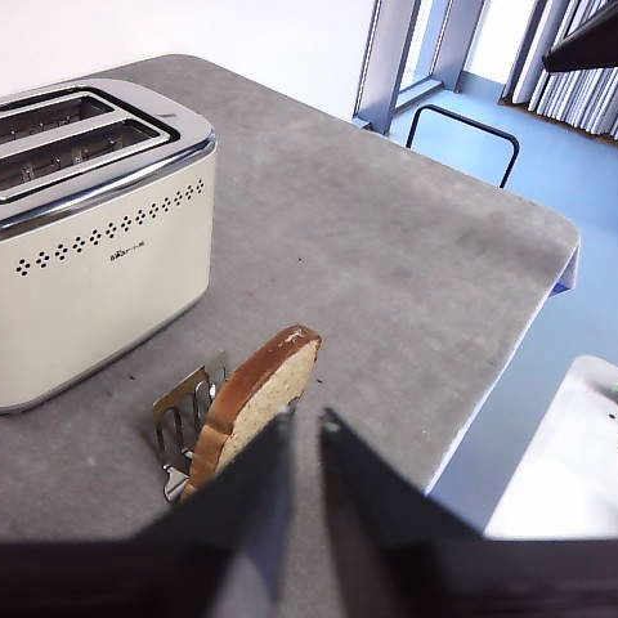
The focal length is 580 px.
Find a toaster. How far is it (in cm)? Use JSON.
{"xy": [54, 246], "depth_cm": 37.9}
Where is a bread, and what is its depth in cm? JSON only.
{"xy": [262, 393], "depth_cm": 33.3}
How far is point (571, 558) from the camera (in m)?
0.06
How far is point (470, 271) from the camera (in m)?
0.71
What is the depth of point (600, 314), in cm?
213.2
